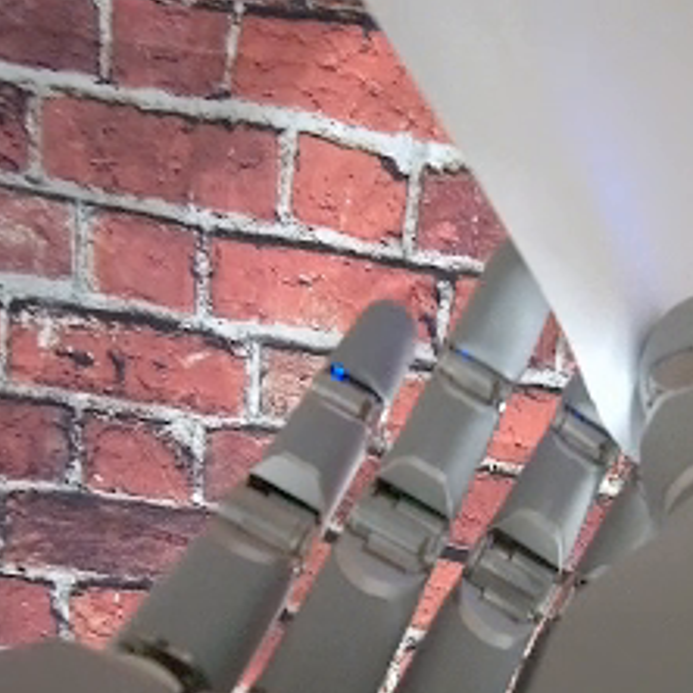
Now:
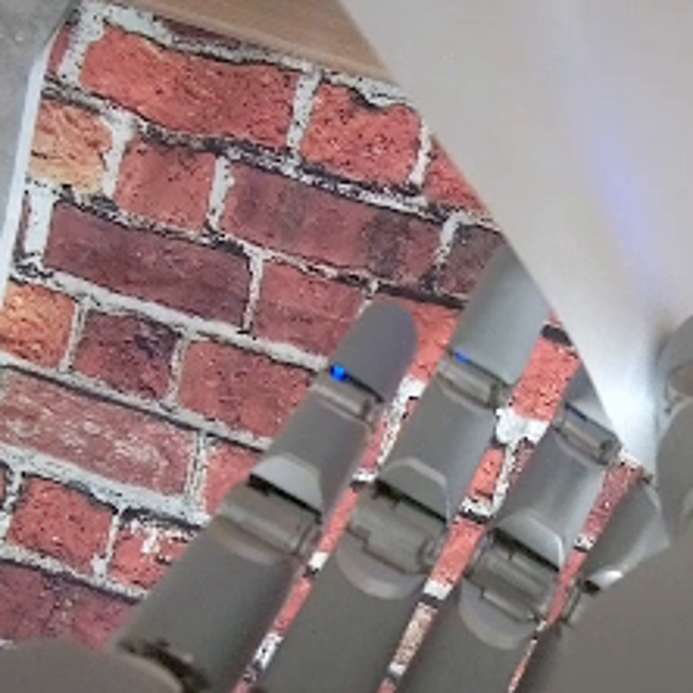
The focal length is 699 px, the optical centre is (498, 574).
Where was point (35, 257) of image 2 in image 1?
out of view
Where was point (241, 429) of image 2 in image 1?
[122, 192]
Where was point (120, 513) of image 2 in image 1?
[5, 306]
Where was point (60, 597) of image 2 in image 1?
out of view
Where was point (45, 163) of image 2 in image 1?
out of view
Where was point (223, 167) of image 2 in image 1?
out of view
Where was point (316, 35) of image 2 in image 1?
out of view
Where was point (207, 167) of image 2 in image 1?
out of view
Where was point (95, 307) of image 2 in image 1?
out of view
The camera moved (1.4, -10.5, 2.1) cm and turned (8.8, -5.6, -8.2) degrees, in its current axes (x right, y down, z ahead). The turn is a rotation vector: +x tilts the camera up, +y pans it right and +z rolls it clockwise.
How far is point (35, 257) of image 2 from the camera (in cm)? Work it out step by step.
Same point in image 1: out of view, so can't triangulate
Estimated depth: about 58.1 cm
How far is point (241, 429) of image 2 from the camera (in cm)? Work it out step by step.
Same point in image 1: (122, 192)
Lens distortion: small, but non-square pixels can throw off triangulation
Estimated depth: about 56.6 cm
